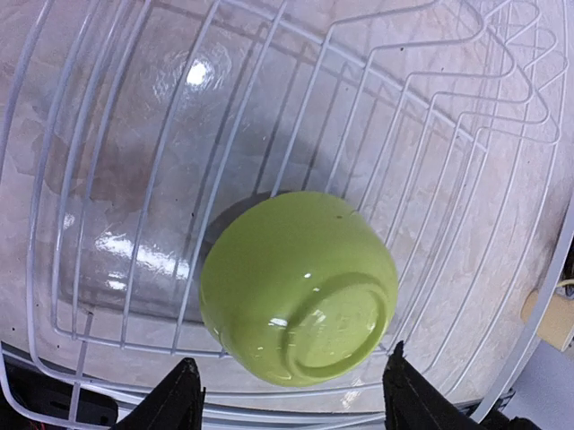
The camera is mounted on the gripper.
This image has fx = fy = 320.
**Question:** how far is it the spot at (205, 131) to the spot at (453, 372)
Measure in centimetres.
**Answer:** It comes to 43.2 cm.

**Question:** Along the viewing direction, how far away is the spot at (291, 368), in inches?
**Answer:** Depth: 5.2 in.

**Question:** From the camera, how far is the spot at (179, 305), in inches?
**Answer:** Roughly 7.3 in.

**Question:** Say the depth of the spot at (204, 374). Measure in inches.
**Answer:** Somewhere near 8.2 in.

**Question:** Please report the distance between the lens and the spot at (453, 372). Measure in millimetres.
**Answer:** Estimated at 365 mm.

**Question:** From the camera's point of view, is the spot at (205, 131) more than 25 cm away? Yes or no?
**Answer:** No.

